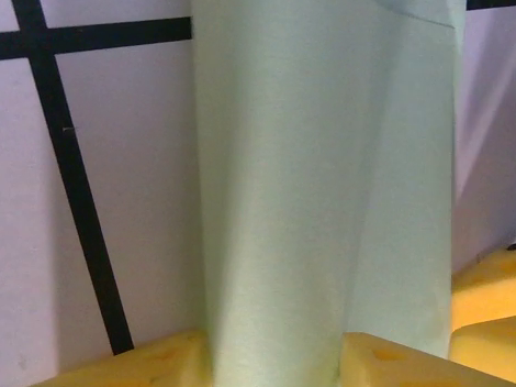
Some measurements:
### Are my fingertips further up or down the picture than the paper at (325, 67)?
Down.

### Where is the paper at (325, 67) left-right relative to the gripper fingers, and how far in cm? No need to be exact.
Right by 1 cm.

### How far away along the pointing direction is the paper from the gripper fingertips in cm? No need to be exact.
3 cm.

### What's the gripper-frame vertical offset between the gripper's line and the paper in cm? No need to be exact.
Up by 5 cm.

